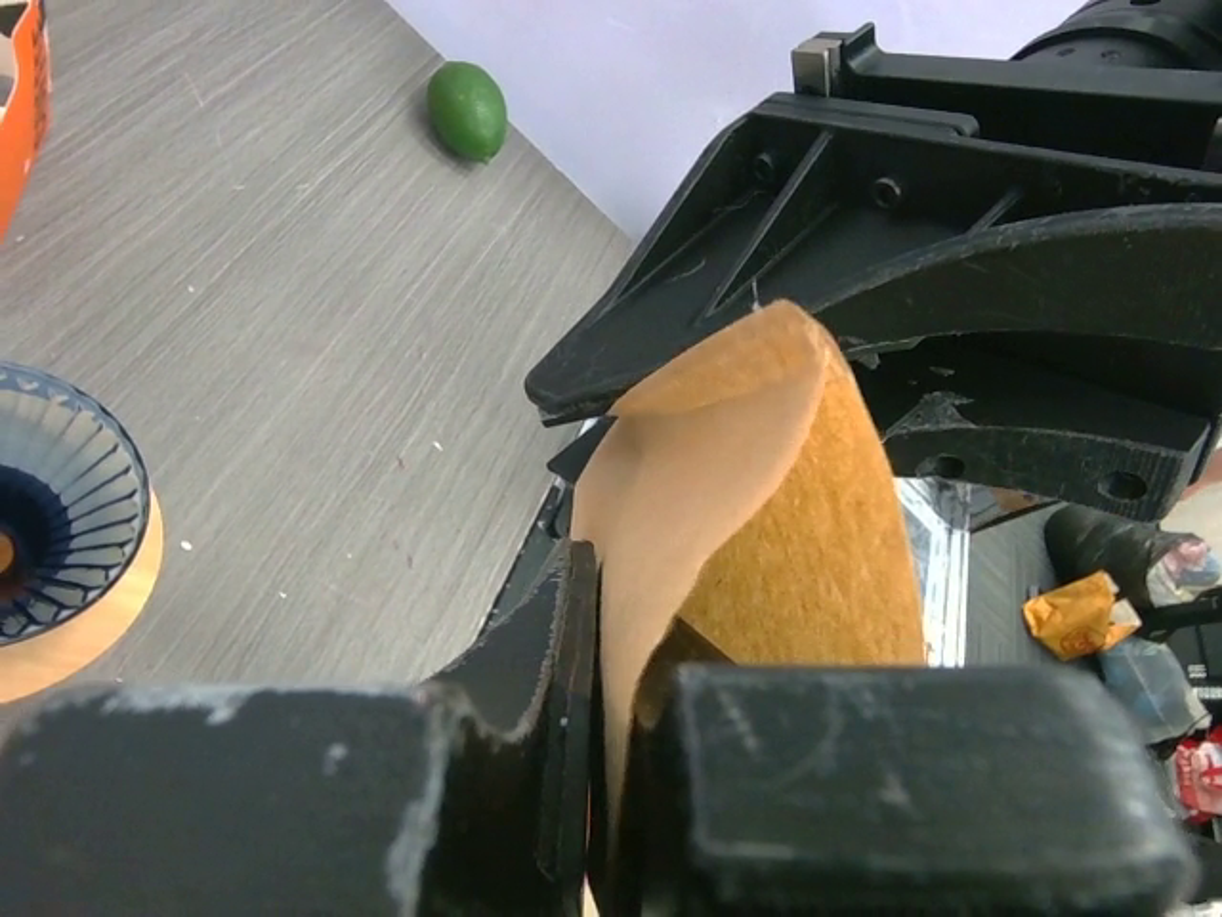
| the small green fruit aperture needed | 70 mm |
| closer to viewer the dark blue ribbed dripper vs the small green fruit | the dark blue ribbed dripper |
